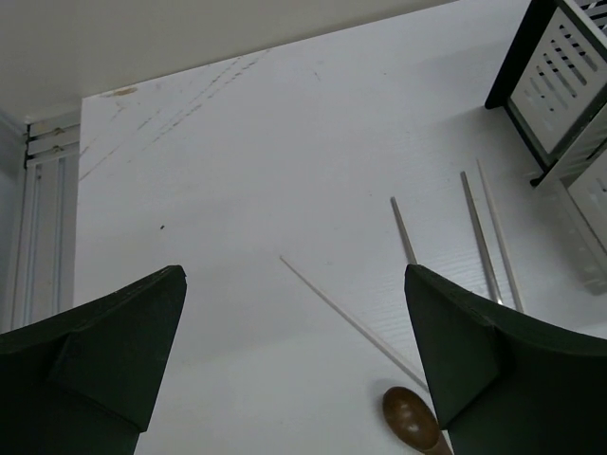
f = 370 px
<question>what is distance of the spot at pixel column 69, row 34 to the camera
Measure in inches.</question>
<answer>15.6 inches.</answer>
<question>Is the spot at pixel column 355, row 375 or is the spot at pixel column 158, row 18 the farther one from the camera?</question>
<answer>The spot at pixel column 158, row 18.</answer>
<question>How much is the distance from the spot at pixel column 254, row 243 to the spot at pixel column 355, row 375, in inches?</question>
<answer>5.9 inches.</answer>
